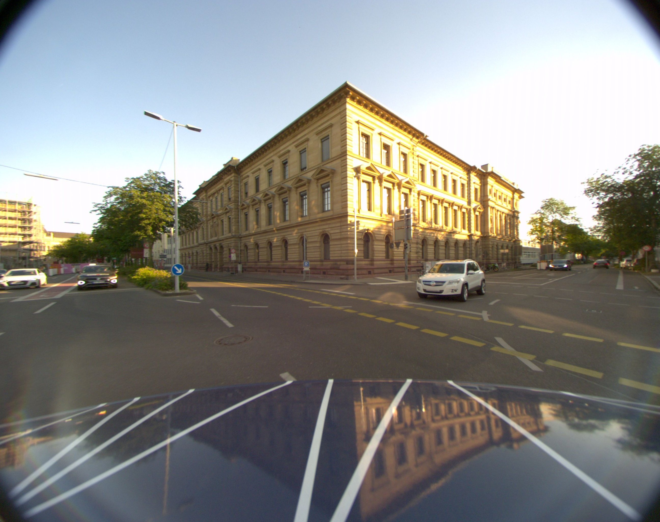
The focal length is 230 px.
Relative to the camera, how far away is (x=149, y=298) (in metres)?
11.5

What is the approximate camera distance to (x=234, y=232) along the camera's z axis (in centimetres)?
3566

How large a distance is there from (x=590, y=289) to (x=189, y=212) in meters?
30.0

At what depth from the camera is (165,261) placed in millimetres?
72761

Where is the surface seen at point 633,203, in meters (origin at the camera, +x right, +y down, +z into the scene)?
(32.74, -6.49, 25.09)

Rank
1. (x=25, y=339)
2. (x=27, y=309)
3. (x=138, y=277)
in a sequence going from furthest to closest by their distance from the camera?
(x=138, y=277) → (x=27, y=309) → (x=25, y=339)

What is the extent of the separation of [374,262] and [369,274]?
56.0 inches

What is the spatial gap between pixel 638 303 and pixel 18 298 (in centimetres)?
2894

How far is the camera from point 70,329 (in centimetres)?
611

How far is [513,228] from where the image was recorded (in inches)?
1929

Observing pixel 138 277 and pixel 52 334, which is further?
pixel 138 277

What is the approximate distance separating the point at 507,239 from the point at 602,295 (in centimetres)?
4127

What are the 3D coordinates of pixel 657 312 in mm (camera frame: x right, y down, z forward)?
(10599, 1583, 7521)

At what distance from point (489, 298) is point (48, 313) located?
17.3 m

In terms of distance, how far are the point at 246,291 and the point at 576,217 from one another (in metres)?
65.0

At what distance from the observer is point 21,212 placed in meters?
60.8

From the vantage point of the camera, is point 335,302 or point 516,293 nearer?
point 335,302

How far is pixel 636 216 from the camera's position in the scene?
2678cm

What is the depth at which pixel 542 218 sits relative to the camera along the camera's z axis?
50.0 m

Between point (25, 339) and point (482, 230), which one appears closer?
point (25, 339)

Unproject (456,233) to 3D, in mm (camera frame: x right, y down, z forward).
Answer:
(18186, -4442, 33708)

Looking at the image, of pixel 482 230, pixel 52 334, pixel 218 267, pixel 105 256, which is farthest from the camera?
pixel 105 256

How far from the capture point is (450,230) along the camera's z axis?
105ft
